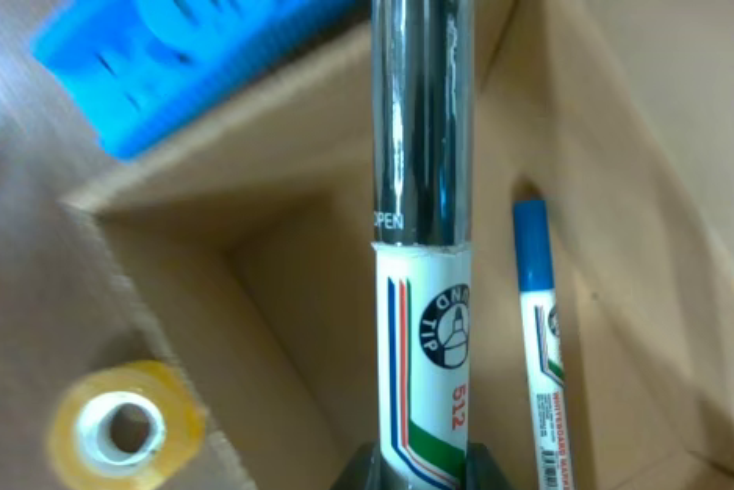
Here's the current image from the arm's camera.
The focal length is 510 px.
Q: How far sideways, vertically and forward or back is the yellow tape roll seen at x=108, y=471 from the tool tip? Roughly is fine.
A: About 129 millimeters to the left, 84 millimeters down and 80 millimeters forward.
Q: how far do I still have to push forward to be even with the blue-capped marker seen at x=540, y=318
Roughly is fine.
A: 114 millimeters.
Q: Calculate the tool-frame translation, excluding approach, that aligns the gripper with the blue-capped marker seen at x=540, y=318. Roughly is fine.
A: To line the gripper up with the blue-capped marker seen at x=540, y=318 in its own frame, it should move 47 millimeters to the right and 31 millimeters down.
